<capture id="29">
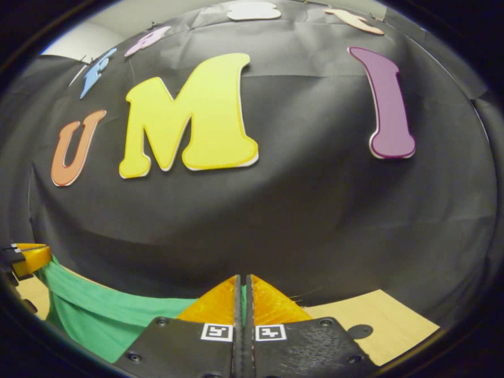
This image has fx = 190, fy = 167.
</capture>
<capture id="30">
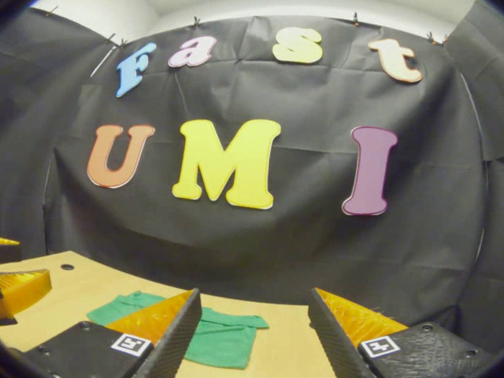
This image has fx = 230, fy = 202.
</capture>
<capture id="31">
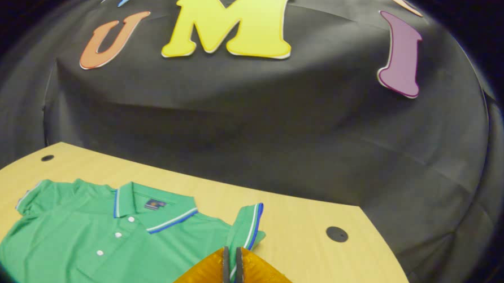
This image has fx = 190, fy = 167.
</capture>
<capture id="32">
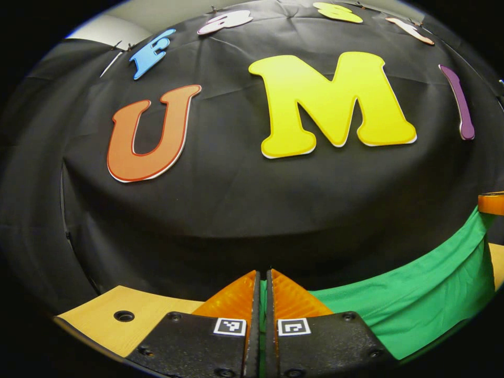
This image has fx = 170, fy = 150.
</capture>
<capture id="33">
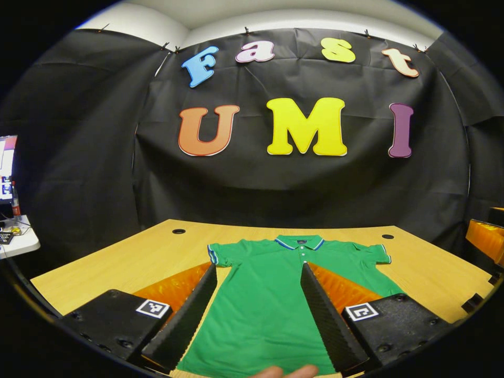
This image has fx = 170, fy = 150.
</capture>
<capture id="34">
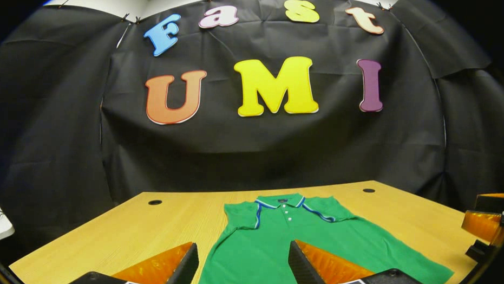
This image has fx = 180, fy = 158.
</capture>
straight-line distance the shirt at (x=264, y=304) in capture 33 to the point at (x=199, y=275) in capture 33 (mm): 233
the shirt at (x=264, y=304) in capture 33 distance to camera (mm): 252
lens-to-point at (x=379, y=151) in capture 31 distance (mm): 374
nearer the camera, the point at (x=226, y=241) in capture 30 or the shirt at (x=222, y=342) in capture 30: shirt at (x=222, y=342) in capture 30
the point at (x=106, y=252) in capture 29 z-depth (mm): 345
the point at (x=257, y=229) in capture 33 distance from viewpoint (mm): 686
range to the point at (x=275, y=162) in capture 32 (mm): 317
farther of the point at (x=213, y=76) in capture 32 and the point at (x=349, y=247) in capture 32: point at (x=213, y=76) in capture 32
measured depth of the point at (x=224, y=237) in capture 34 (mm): 337
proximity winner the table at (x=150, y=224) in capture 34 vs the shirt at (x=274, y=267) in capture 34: shirt
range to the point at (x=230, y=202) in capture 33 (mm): 780
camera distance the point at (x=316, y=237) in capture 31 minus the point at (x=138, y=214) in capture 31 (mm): 42
